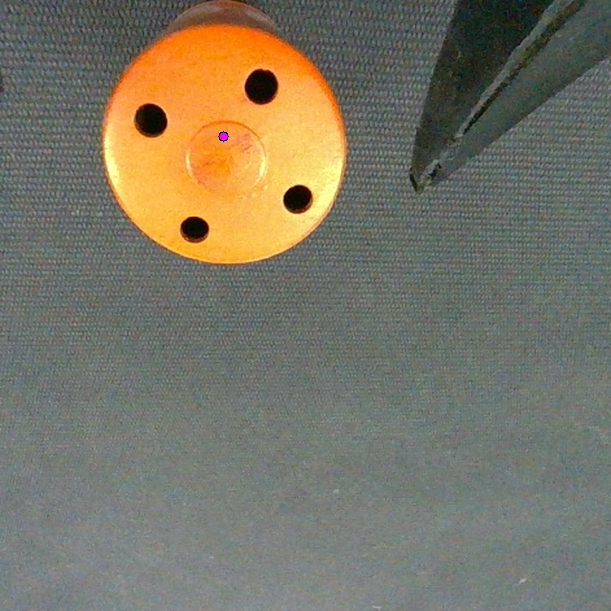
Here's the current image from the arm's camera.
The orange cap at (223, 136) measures 4.4cm across.
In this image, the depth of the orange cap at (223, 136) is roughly 9.2cm.
